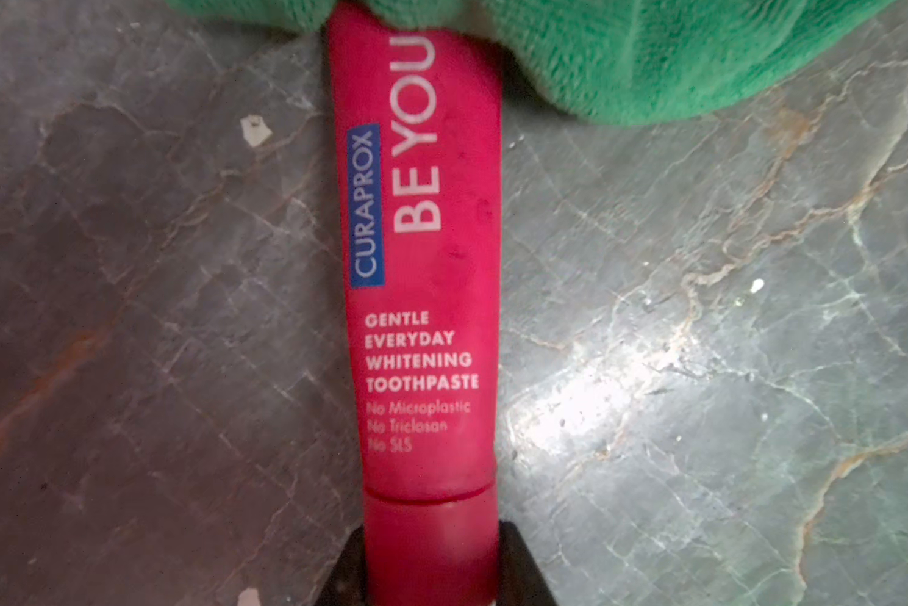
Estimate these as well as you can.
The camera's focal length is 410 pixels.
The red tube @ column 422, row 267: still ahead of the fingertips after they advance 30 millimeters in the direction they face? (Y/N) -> N
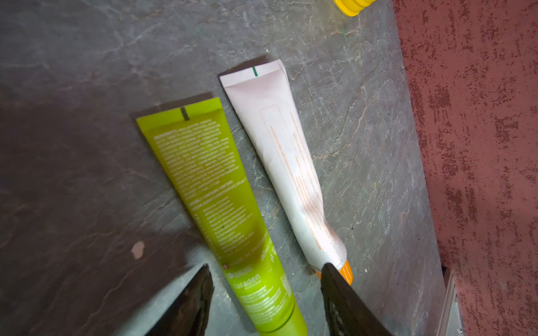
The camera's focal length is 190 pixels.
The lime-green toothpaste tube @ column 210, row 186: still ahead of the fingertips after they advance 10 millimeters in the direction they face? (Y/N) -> Y
